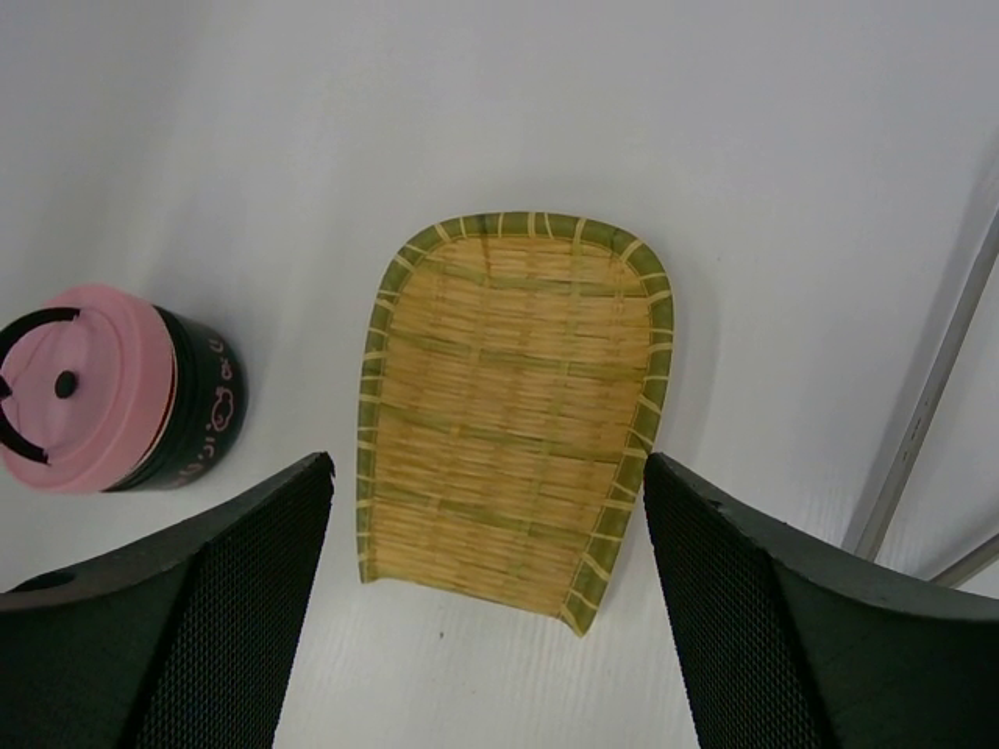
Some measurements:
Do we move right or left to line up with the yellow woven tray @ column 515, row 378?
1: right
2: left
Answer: 1
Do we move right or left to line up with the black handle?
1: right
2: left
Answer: 2
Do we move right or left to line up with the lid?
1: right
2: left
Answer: 2
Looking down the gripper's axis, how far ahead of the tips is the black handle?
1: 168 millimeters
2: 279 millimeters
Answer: 1
